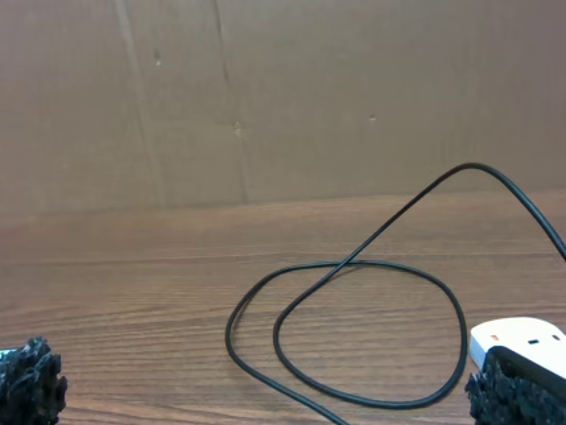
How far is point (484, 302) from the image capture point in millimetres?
388

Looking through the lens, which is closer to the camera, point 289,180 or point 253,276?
point 253,276

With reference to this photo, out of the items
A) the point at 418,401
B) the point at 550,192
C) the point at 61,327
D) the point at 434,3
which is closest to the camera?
the point at 418,401

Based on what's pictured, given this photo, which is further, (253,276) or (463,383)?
(253,276)

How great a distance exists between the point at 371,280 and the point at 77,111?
20.12 inches

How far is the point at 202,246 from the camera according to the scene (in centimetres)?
55.2

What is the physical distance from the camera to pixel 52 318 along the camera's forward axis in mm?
449

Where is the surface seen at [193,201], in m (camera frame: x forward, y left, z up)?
(0.680, 0.143, 0.018)

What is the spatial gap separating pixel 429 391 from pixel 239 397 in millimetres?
140

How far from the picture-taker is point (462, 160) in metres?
0.586

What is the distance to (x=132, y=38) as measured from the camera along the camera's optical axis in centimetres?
59.2

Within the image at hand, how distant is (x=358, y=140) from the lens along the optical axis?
59.9cm

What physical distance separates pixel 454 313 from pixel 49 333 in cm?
39.0

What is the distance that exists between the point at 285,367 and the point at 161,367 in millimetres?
107

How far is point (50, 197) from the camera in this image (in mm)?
724

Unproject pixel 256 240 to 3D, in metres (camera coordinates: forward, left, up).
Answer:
(0.548, 0.034, -0.036)

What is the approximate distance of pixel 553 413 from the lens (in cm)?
7.2

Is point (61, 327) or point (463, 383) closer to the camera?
point (463, 383)

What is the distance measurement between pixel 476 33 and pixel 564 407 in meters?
0.550

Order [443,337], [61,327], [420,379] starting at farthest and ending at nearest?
[61,327]
[443,337]
[420,379]

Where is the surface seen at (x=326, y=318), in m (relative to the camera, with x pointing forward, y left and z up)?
(0.395, -0.040, -0.097)

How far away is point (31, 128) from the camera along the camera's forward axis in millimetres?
676

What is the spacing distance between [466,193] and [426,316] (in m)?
0.276
